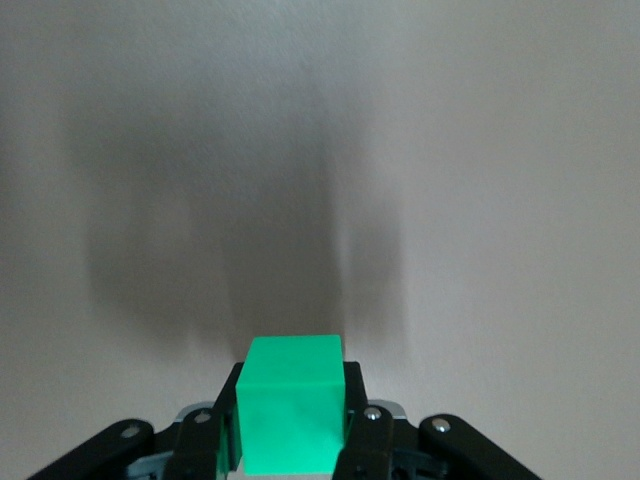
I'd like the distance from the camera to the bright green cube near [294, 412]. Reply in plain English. About 11.6cm.
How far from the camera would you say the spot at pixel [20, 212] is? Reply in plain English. Close to 16.0cm.
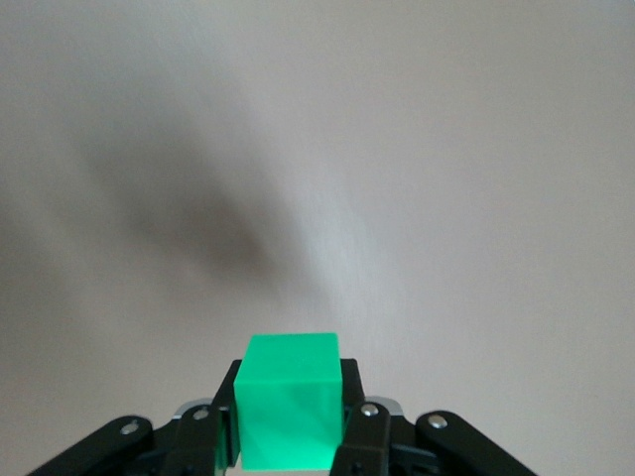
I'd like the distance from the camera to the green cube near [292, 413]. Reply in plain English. About 12.1cm.
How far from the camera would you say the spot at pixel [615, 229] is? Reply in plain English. Close to 29.2cm.
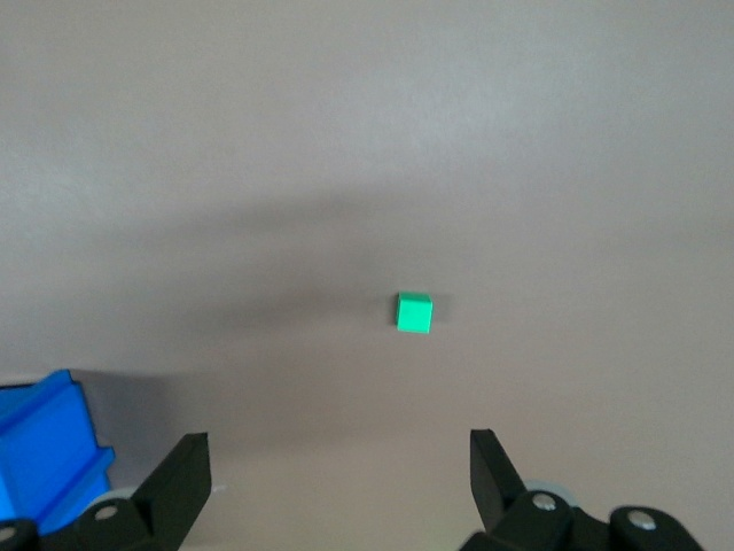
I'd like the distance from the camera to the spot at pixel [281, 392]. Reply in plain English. About 55.6cm.
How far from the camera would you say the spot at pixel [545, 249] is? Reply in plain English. Close to 49.6cm.
